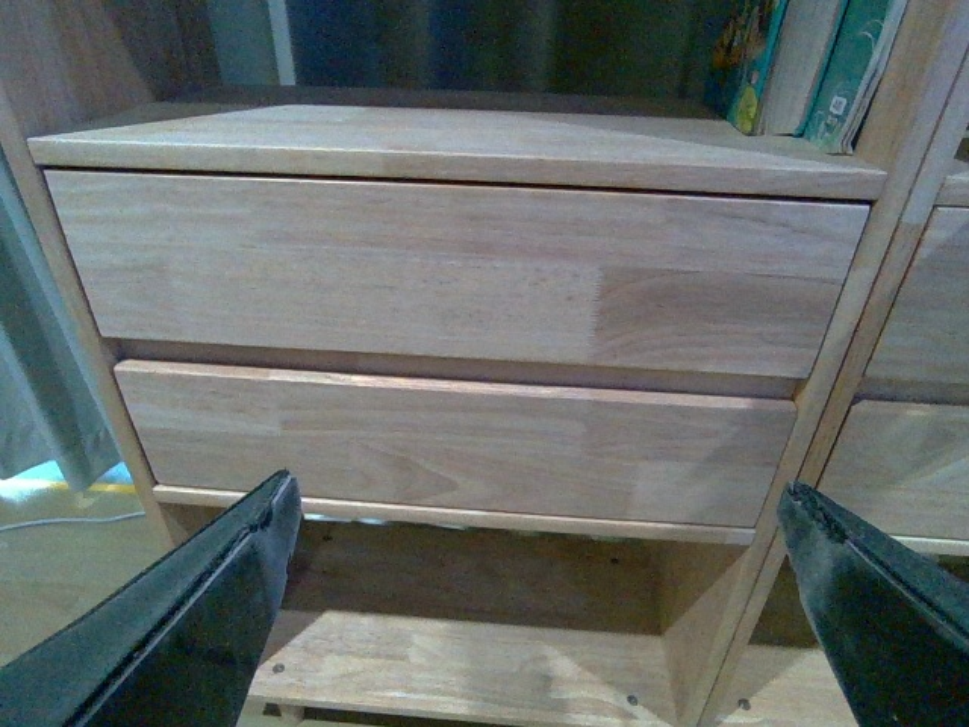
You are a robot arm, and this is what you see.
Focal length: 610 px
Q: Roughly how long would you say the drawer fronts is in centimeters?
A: 55.1 cm
